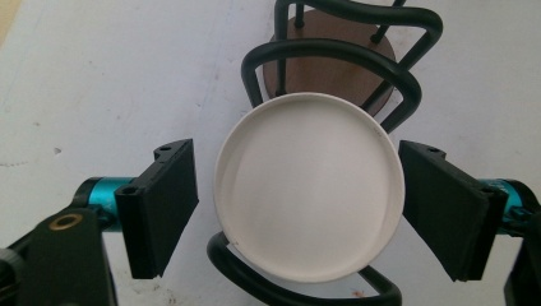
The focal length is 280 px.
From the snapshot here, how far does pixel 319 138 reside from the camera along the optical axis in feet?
0.27

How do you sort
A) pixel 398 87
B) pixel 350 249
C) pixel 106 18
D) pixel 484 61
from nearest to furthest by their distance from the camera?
pixel 350 249, pixel 398 87, pixel 484 61, pixel 106 18

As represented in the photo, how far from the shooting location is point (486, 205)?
2.50 inches

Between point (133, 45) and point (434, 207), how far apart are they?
10.70 inches

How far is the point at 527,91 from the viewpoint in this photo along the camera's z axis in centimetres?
22.1

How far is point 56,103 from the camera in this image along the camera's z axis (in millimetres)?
242

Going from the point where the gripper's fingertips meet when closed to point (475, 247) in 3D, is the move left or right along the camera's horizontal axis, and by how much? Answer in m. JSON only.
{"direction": "right", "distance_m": 0.040}

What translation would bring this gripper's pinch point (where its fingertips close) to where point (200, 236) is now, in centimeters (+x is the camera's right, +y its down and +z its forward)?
(-6.3, 5.8, 10.0)

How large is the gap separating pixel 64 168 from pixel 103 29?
0.13 meters

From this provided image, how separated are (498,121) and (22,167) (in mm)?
392

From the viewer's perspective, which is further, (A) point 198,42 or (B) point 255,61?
(A) point 198,42

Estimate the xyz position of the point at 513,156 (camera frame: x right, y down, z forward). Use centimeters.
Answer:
(18.8, 0.3, 21.1)

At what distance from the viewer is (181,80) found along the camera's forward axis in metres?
0.24

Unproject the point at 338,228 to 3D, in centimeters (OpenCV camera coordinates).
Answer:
(1.9, 2.1, 7.7)

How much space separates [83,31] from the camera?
0.26 m

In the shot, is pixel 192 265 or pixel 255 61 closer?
pixel 255 61

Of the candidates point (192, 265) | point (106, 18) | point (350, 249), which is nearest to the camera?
point (350, 249)

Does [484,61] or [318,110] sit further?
[484,61]

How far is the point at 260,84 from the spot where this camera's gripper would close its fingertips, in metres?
0.14

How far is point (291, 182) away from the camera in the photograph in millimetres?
81

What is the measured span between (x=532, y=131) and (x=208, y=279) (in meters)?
0.27

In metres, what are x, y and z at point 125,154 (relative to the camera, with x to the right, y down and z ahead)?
(-0.120, 0.002, 0.229)

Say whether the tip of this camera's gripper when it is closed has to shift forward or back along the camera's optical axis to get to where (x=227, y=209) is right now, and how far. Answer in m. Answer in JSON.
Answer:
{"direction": "back", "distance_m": 0.033}

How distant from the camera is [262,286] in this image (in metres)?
0.08

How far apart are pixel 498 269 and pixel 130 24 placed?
36.4 centimetres

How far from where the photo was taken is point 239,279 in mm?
86
